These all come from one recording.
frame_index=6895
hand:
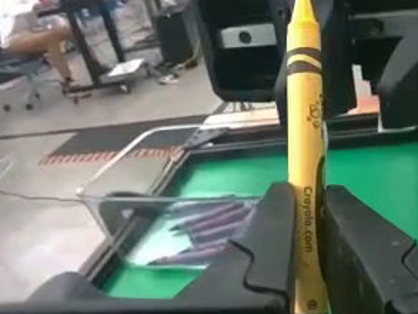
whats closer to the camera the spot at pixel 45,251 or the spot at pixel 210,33 The spot at pixel 210,33.
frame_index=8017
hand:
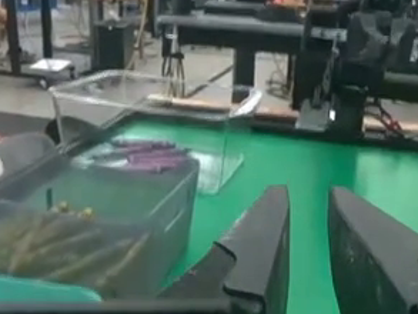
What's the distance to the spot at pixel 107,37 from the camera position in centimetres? 431.1 centimeters.
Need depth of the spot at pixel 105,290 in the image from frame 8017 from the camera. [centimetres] 35.9 centimeters.
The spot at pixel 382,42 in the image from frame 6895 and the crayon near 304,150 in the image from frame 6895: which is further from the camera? The spot at pixel 382,42 in the image from frame 6895.
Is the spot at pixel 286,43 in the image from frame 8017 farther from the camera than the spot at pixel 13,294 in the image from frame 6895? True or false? False.
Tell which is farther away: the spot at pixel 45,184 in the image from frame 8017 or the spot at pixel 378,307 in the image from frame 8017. The spot at pixel 45,184 in the image from frame 8017.
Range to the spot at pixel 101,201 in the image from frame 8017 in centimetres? 49.2 centimeters.
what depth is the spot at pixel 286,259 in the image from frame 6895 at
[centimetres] 7.0 centimeters.
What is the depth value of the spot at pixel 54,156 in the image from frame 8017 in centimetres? 49.8 centimeters.
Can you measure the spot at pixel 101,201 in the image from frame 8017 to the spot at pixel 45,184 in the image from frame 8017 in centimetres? 6.7 centimeters.
